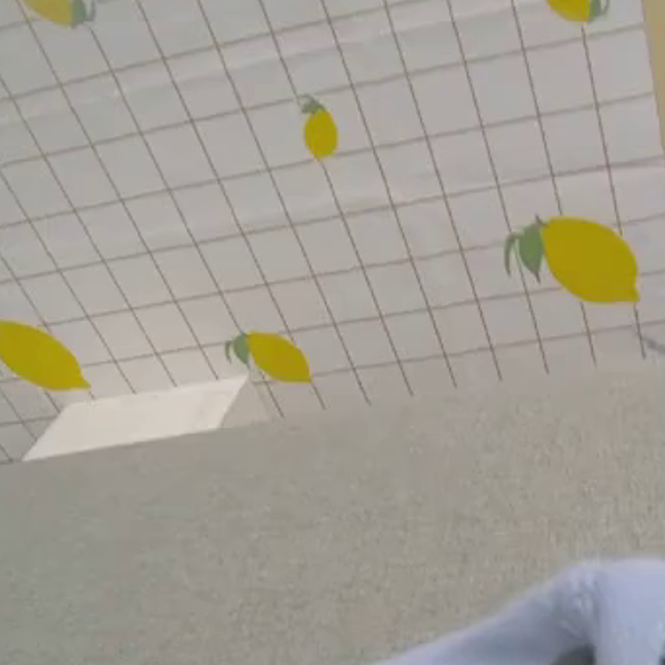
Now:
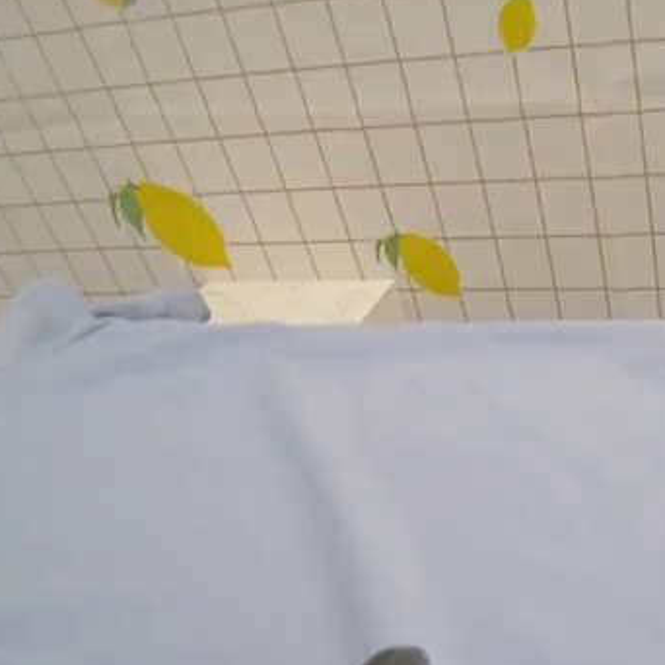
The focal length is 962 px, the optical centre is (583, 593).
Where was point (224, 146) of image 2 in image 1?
[66, 278]
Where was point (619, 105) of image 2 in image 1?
[425, 194]
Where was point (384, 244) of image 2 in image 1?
[232, 344]
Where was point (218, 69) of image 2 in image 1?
[50, 208]
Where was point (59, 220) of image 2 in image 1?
out of view
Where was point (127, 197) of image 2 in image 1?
out of view
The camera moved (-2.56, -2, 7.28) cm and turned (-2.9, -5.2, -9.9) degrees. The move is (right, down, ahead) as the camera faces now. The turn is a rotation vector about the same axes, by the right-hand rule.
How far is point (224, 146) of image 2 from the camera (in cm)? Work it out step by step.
In image 1: (66, 278)
Lens distortion: too large to triangulate
Depth by eye: about 89.1 cm
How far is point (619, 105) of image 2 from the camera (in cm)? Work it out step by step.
In image 1: (425, 194)
Lens distortion: small
With the camera's turn undone = (425, 194) rotated by (2.9, 5.2, 9.9) degrees = (587, 125)
Disparity in x = 587 - 619 = -32 px
Pixels from centre = 587 - 583 = 4 px
Depth = (focal length * move right - pixels from centre * move ahead) / disparity = (962 * (-2.56) - 4 * 7.28) / (-32) = (-2462.72 - 29.12) / (-32) = -2491.84 / (-32) = 77.9 cm
